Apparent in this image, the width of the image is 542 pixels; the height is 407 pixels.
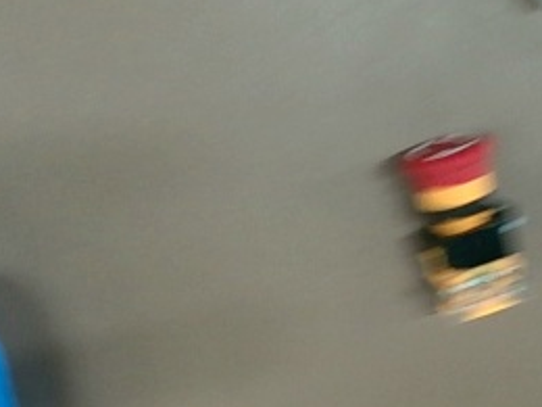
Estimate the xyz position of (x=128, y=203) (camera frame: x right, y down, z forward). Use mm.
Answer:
(-62, 0, 357)

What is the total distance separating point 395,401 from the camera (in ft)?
1.270

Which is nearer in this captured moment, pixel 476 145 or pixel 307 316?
pixel 476 145

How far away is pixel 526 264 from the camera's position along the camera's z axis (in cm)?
38.5

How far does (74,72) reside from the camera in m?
0.345

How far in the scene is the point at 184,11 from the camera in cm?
34.7

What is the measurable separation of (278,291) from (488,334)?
0.105 m

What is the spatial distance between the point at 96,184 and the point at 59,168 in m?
0.017

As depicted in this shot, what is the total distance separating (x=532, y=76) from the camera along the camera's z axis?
14.59 inches

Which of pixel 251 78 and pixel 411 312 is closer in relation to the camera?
pixel 251 78

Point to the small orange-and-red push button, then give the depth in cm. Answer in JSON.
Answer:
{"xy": [463, 226], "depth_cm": 35.0}

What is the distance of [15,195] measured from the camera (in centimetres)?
35.0

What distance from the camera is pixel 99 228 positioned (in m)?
0.357

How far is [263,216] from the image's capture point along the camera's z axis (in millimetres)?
365

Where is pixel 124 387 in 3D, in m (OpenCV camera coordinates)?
(-0.066, 0.083, 0.370)

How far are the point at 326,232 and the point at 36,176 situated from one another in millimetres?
130

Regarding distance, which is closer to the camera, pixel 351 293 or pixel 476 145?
pixel 476 145

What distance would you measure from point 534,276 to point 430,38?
125mm
